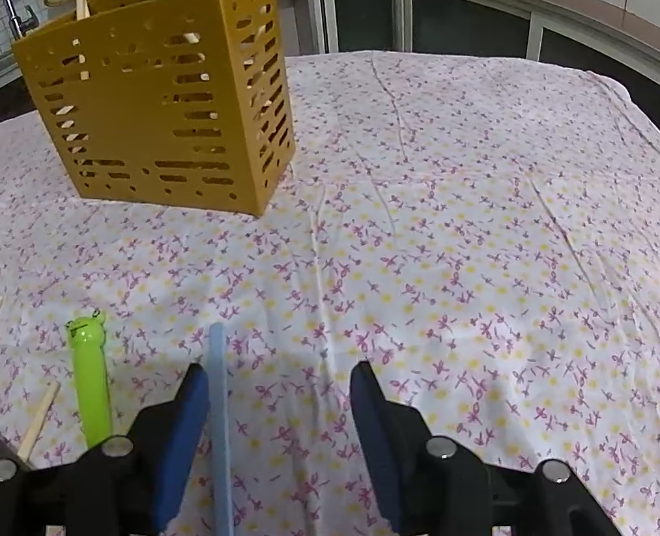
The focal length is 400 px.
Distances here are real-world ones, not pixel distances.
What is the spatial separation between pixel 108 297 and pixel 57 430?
0.08 m

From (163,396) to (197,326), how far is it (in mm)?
38

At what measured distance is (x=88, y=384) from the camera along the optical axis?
14.9 cm

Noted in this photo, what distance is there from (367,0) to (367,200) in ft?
3.86

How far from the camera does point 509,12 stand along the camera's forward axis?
2.667 feet

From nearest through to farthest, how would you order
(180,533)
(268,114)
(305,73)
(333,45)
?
1. (180,533)
2. (268,114)
3. (305,73)
4. (333,45)

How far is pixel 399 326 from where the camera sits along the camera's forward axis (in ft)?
0.57

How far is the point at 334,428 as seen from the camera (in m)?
0.15

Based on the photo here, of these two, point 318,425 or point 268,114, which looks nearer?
point 318,425

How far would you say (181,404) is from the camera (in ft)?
0.31

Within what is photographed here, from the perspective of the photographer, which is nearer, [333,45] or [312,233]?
[312,233]

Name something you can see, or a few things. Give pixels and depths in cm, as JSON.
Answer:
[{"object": "blue spoon", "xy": [224, 490], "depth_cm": 12.9}, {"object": "pink floral cloth", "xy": [471, 262], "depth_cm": 19.6}]

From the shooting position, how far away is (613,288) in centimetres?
18.0

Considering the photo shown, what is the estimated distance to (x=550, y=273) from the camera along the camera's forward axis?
190 mm

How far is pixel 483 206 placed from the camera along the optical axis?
225mm

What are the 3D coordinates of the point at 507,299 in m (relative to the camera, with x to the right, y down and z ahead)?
(0.086, 0.015, 0.181)

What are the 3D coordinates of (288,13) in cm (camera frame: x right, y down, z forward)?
(-10.0, -76.5, 102.7)

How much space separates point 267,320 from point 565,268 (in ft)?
0.52
